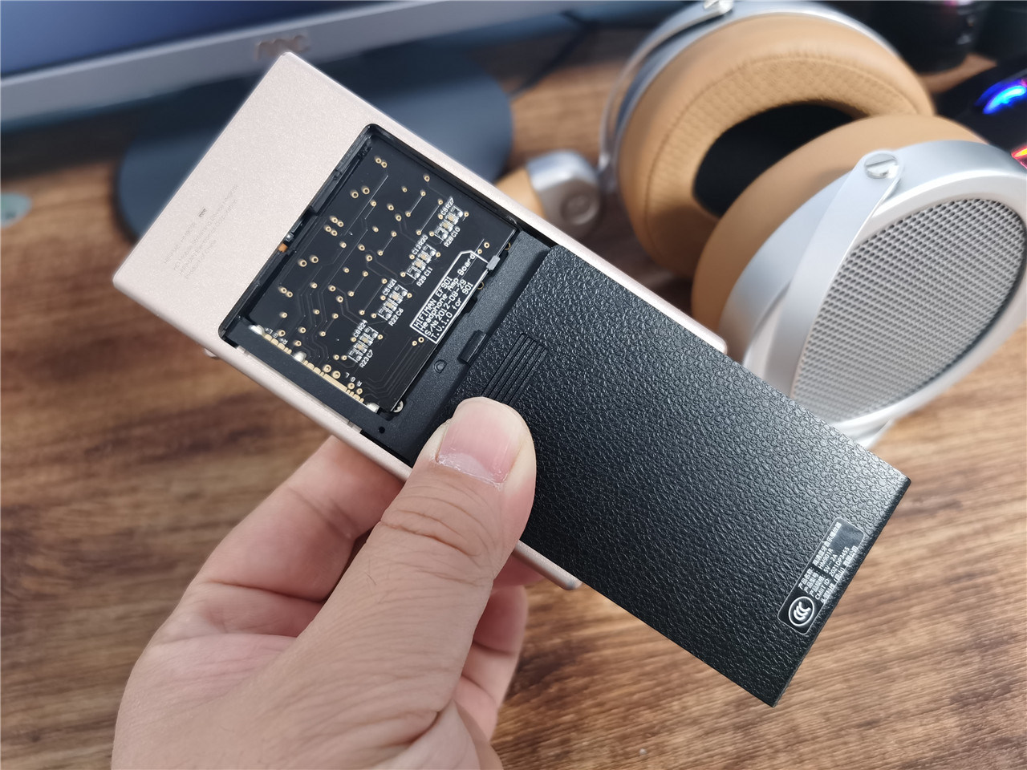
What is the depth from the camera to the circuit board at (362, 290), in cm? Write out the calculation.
Edge pixels: (440, 174), (306, 369)
Physical span across the line of sight: about 5.4 cm
Span in pixels = sqrt((440 - 306)^2 + (369 - 174)^2) = 237 px
Focal length: about 800 px
Depth = focal length * physical span / span in pixels = 800 * 5.4 / 237 = 18.2 cm
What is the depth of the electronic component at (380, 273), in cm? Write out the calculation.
Edge pixels: (441, 175), (308, 370)
Physical span across the line of sight: about 5.4 cm
Span in pixels = sqrt((441 - 308)^2 + (370 - 175)^2) = 236 px
Depth = focal length * physical span / span in pixels = 800 * 5.4 / 236 = 18.3 cm
